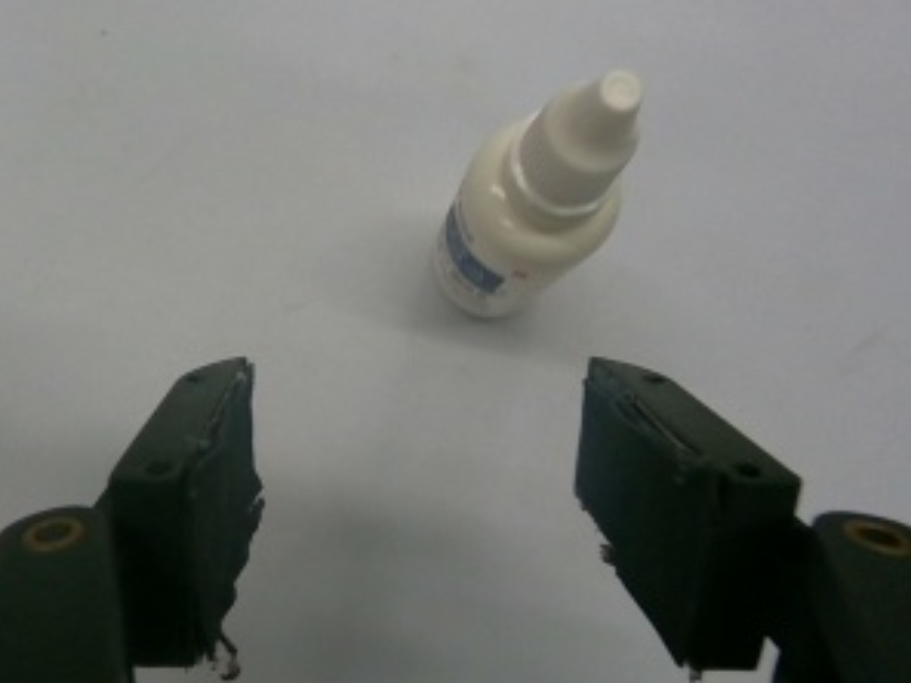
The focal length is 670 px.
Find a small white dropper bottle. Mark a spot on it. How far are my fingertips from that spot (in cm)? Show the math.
Where the fingertips would meet: pixel (411, 407), depth ≈ 11.2 cm
Small white dropper bottle: pixel (537, 210), depth ≈ 11.8 cm
Ahead = object depth - fingertip depth = 11.8 - 11.2 = 0.6 cm
Right of the fingertips ≈ 2.3 cm
Down from the fingertips ≈ -3.4 cm
Distance = √(ahead² + right² + down²) = √(0.6² + 2.3² + (-3.4)²) = 4.1 cm
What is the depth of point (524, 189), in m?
0.12
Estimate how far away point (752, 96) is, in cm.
18.7
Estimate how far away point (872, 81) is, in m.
0.19
